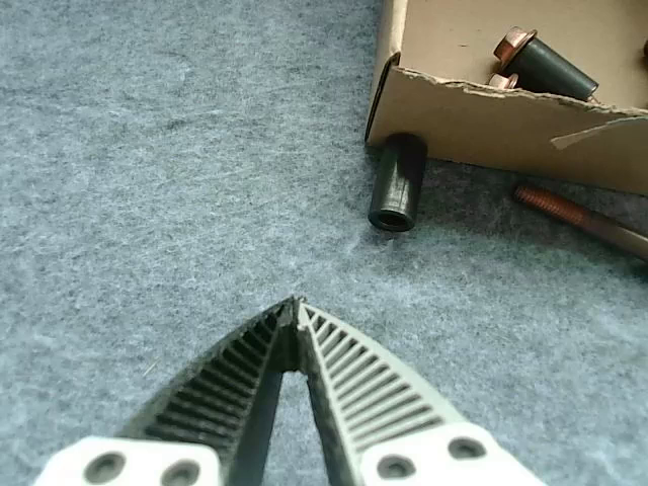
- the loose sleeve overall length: 39 millimeters.
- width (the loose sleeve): 17 millimeters.
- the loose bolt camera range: 177 millimeters.
